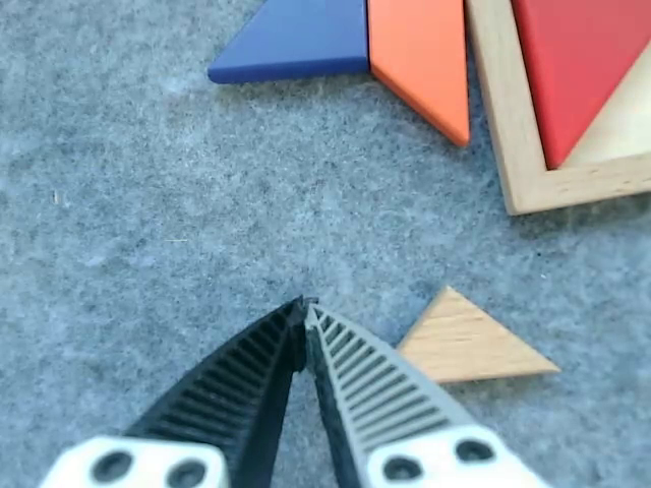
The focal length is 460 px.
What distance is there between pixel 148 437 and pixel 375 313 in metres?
0.065

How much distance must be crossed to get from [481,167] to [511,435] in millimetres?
71

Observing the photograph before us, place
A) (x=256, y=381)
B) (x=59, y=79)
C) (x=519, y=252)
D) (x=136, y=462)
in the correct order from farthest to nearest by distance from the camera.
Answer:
(x=59, y=79) → (x=519, y=252) → (x=256, y=381) → (x=136, y=462)

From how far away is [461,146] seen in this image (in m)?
0.125

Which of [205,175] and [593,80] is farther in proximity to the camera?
[205,175]

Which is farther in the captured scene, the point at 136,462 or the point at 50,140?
the point at 50,140

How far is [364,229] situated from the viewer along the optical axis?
0.417ft

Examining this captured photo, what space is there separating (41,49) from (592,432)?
7.59 inches

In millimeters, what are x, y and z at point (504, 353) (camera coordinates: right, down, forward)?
(44, 27, 114)

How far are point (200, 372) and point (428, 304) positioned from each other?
0.201 feet

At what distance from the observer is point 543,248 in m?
0.121

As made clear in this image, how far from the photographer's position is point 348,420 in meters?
0.083

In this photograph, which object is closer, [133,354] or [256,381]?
[256,381]

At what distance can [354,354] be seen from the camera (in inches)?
3.96

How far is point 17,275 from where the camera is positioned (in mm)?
140

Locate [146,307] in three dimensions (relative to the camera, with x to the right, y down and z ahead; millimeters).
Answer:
(-52, 19, 134)

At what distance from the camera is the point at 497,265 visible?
0.122 metres

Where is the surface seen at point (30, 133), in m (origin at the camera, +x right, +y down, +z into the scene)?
(-0.091, -0.034, 0.143)

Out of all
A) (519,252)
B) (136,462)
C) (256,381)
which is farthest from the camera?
(519,252)

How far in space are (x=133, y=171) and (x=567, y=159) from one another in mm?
120

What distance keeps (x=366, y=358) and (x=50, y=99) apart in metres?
0.125

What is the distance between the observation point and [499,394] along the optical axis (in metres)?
0.120

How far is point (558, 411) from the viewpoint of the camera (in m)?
0.118
